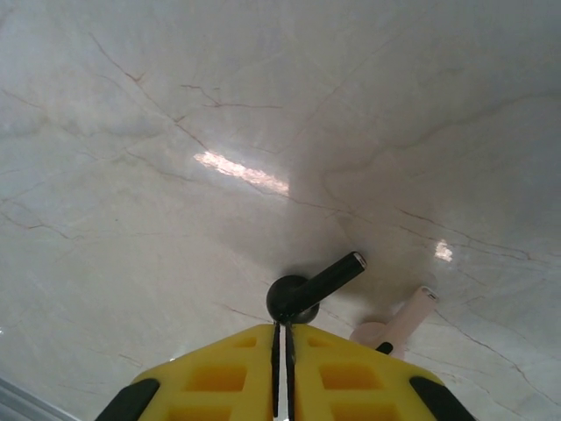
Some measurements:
shallower of the point at (x=102, y=334) and the table at (x=174, y=131): the table at (x=174, y=131)
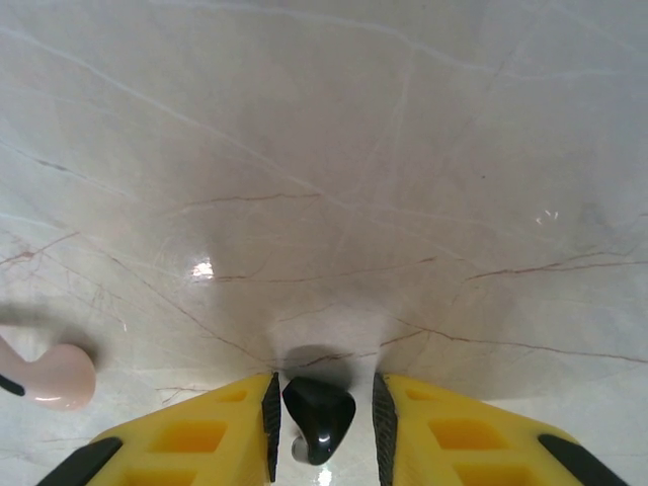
shallower of the table at (x=425, y=152) and the black bud at (x=319, y=420): the table
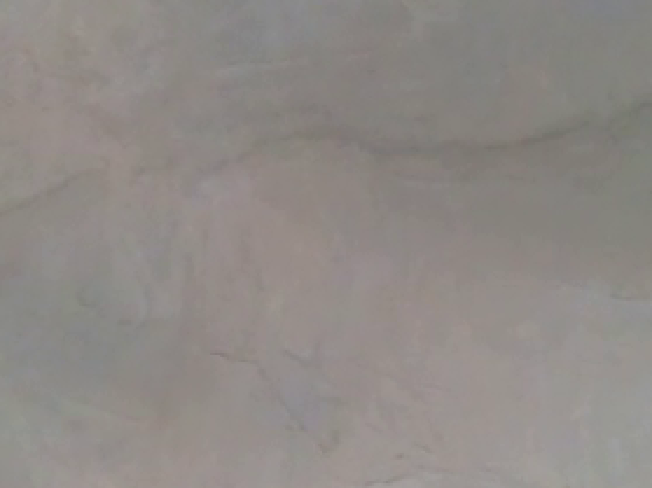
shallower of the point at (x=230, y=393) and the point at (x=587, y=244): the point at (x=587, y=244)
